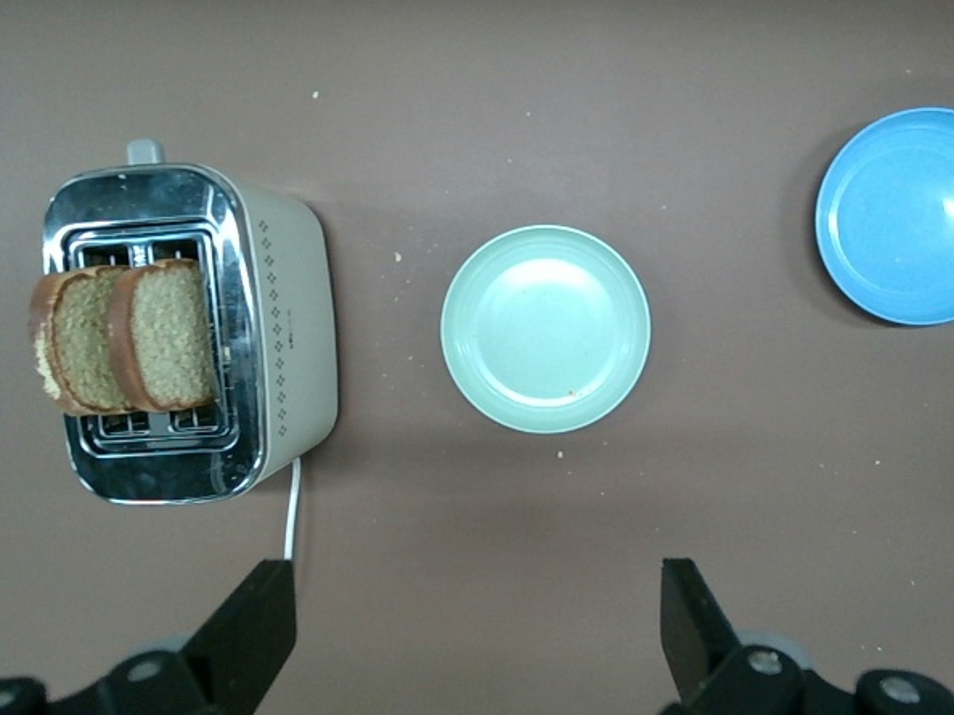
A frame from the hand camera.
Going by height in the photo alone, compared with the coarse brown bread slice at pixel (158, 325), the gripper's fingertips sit lower.
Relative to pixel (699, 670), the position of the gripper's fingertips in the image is higher.
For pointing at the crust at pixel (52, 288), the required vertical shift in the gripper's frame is up.
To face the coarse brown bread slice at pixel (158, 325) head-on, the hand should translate 0.237 m to the left and 0.047 m up.
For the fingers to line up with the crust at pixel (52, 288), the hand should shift 0.298 m to the left.
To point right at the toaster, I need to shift 0.259 m to the left and 0.125 m up.
